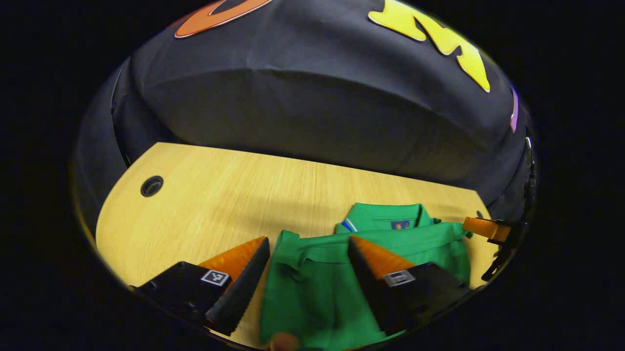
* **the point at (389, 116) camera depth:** 20.5 centimetres.
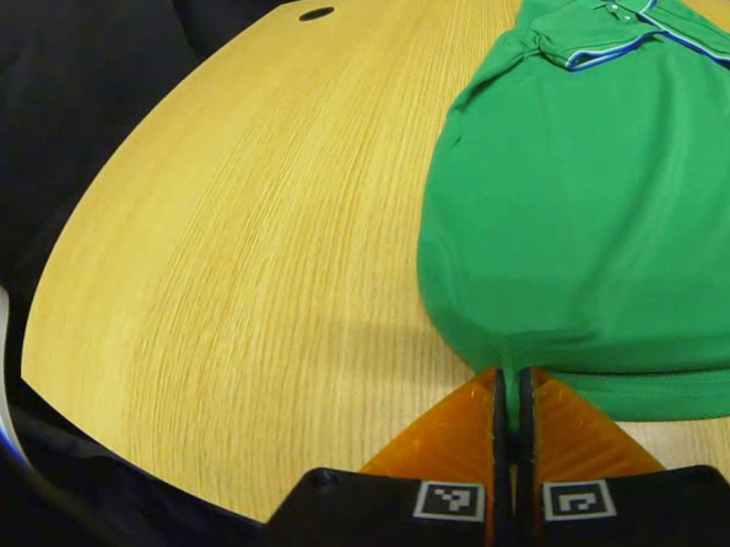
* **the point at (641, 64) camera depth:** 20.7 centimetres.
